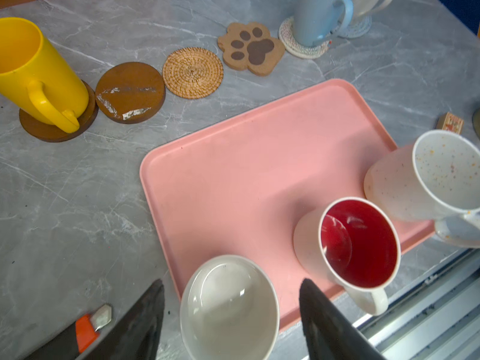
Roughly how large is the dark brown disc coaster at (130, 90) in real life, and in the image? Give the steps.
Actual size ≈ 11.0 cm
Opposite edges: (95, 93), (165, 93)
Size in the image = 165 - 95 = 70 px
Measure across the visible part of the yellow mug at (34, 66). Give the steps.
Actual size ≈ 7.8 cm
Opposite edges: (10, 99), (51, 44)
Size in the image = sqrt((51 - 10)^2 + (99 - 44)^2) = 69 px
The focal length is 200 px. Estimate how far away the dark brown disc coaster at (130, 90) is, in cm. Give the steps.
Distance = focal length * actual size / size in the image = 200 * 11.0 / 70 = 31.4 cm
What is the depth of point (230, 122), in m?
0.322
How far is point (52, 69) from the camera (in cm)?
24.1
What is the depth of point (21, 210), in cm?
27.6
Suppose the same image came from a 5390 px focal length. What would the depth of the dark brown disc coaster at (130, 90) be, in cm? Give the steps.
Distance = focal length * actual size / size in the image = 5390 * 11.0 / 70 = 847.0 cm
